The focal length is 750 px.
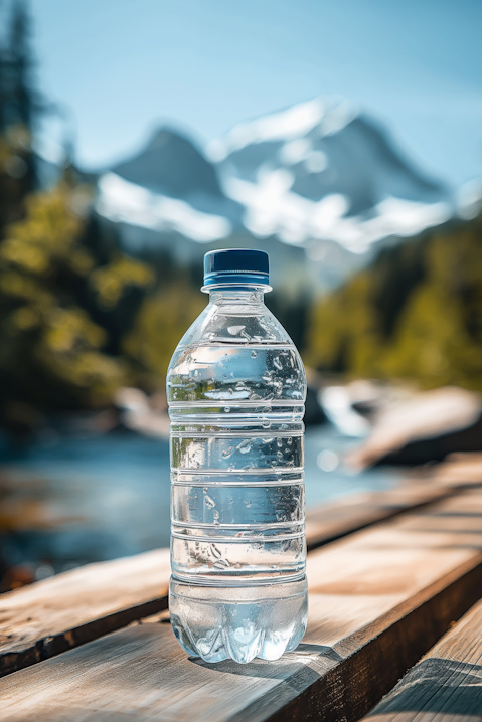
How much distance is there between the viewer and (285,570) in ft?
5.02

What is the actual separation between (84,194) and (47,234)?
3442mm

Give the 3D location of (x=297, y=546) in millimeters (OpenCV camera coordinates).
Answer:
(113, 374, 1488)

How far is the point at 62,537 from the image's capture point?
6668mm

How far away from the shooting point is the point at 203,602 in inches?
56.8

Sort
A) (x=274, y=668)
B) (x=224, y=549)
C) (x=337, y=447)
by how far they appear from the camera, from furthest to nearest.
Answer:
(x=337, y=447), (x=224, y=549), (x=274, y=668)

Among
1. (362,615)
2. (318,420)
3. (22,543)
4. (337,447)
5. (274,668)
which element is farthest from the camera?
(318,420)

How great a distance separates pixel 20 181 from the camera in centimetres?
2438

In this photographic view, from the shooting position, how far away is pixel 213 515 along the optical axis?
5.42ft

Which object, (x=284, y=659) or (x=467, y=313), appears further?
(x=467, y=313)

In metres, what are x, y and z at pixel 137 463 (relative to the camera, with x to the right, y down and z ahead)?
(-1.76, 1.73, 12.58)

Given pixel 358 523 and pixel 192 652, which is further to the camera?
pixel 358 523

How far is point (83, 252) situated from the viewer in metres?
22.8

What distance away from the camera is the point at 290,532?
5.22ft

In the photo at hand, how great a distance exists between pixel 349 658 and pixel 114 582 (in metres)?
0.75

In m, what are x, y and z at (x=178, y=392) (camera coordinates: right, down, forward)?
(-0.15, 0.08, 1.83)

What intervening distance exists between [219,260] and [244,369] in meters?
0.53

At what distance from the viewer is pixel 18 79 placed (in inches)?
1042

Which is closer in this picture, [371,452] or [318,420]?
[371,452]

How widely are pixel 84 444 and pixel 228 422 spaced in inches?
576

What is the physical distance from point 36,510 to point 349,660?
24.0 ft

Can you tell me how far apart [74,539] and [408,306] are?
34.9 meters

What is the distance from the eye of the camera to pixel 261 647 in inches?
57.3
